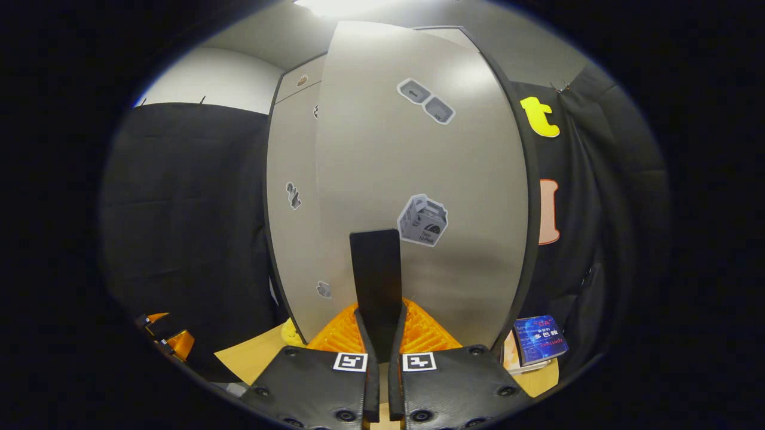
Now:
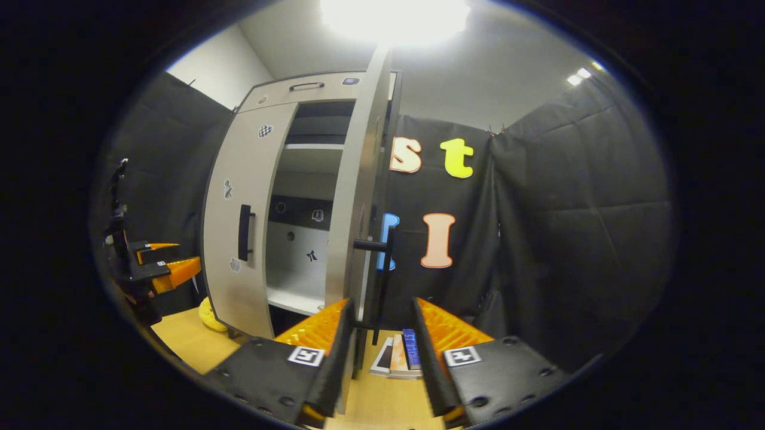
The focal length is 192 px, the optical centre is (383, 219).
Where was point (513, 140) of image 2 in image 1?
[582, 95]
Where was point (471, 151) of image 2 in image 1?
[549, 109]
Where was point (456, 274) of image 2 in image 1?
[561, 247]
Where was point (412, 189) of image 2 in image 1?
hidden
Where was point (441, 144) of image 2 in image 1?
[520, 103]
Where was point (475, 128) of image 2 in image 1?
[539, 86]
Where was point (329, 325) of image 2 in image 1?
on the gripper
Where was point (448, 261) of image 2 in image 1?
[556, 234]
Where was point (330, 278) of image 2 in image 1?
moved
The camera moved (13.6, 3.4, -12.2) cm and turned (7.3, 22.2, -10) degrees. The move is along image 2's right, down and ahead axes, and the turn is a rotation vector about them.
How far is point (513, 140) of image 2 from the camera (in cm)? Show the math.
Same point in image 1: (582, 95)
Lens distortion: too large to triangulate
Depth: about 78.8 cm
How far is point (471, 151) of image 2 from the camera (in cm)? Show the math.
Same point in image 1: (549, 109)
Lens distortion: too large to triangulate
Depth: about 103.5 cm
